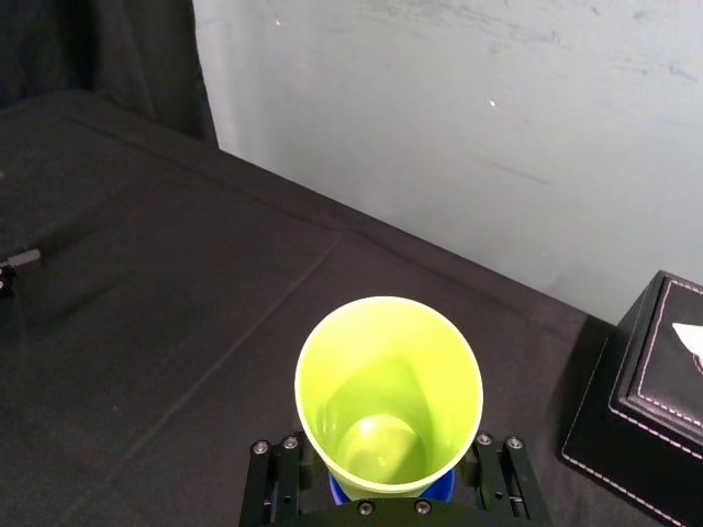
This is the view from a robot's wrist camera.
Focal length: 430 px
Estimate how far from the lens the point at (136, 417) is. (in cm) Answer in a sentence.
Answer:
The distance from the camera to the point at (136, 417) is 32.8 cm.
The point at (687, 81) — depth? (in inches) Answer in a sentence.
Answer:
Relative to the camera, the point at (687, 81) sits at a depth of 18.2 in.
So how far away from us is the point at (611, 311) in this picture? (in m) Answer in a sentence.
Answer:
In this image, the depth of the point at (611, 311) is roughly 0.685 m.
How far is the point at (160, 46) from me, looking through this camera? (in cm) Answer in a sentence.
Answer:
The distance from the camera to the point at (160, 46) is 71.8 cm.
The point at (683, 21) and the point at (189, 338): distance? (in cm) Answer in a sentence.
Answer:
The segment joining the point at (683, 21) and the point at (189, 338) has a length of 57.5 cm.
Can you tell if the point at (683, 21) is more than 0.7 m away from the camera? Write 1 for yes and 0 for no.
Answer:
0
